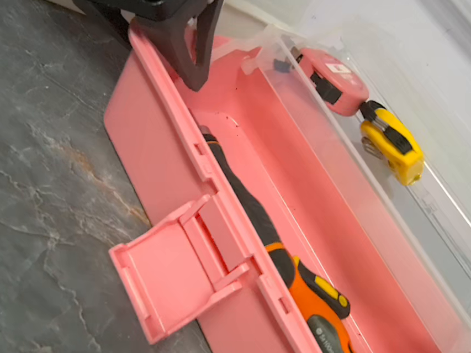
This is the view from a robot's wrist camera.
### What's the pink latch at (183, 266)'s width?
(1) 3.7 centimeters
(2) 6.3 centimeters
(2) 6.3 centimeters

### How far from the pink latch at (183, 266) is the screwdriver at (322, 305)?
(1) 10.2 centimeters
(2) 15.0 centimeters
(1) 10.2 centimeters

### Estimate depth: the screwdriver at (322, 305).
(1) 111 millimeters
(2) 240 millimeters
(2) 240 millimeters

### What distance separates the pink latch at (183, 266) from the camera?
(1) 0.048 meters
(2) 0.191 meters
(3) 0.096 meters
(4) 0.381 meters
(2) 0.191 meters

